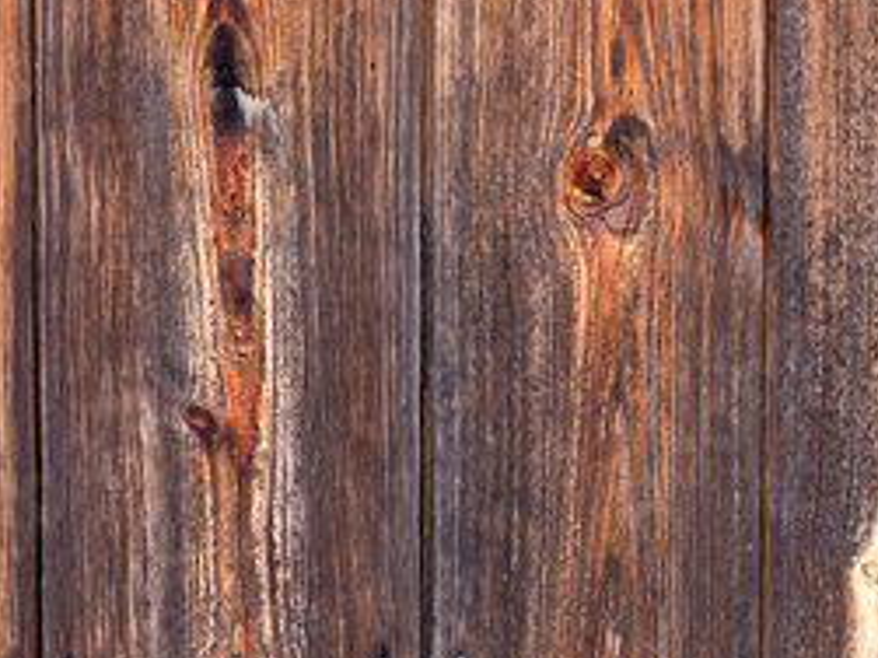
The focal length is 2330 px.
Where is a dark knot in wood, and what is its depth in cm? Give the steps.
Pixel: (613, 176)
Edges: (603, 225), (627, 117)
Size in the image = √((627 - 603)² + (225 - 117)²) = 111 px
Real size ≈ 4.7 cm
Depth = focal length × real size / size in the image = 2330 × 4.7 / 111 = 98.7 cm
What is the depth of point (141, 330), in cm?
98.7
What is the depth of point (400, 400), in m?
0.99
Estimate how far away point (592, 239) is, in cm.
98.6
